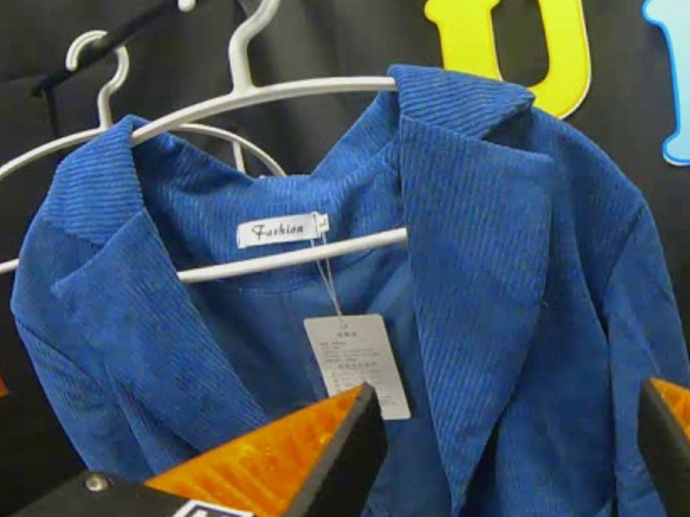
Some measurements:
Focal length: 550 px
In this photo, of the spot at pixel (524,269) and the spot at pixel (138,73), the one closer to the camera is the spot at pixel (524,269).
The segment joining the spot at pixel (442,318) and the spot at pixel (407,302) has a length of 45 millimeters.
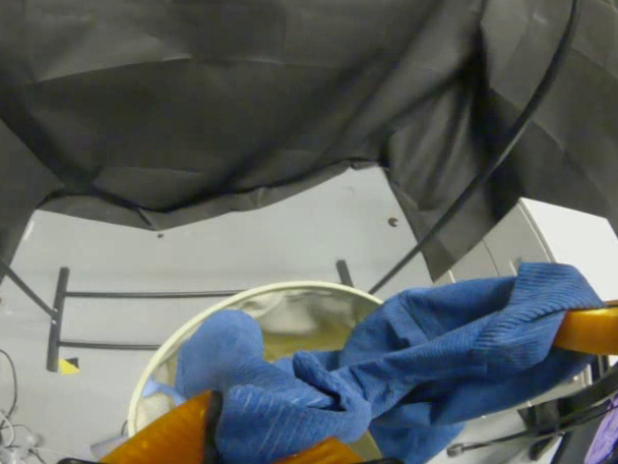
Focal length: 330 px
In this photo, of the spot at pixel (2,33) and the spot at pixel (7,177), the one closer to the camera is the spot at pixel (2,33).
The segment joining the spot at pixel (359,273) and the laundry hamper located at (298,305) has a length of 644 millimeters.
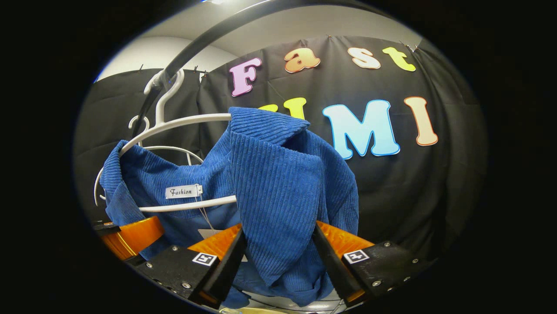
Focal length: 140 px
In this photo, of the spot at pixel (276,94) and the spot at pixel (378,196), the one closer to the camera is the spot at pixel (378,196).
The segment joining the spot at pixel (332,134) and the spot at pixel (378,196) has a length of 482 millimeters.
